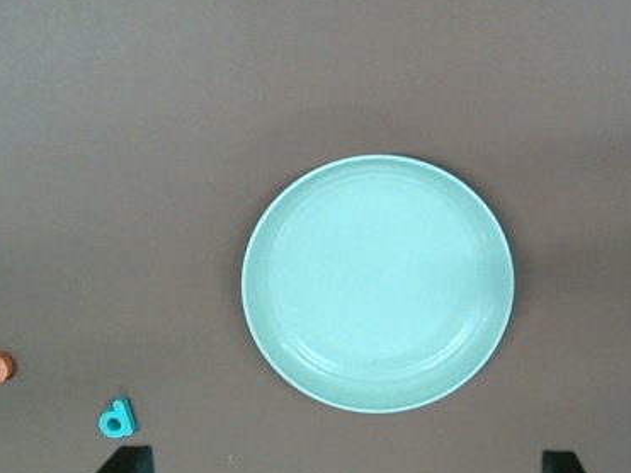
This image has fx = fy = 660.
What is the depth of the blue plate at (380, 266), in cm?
48.4
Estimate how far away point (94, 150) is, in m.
0.475
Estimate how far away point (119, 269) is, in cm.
49.7
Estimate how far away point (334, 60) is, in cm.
46.4
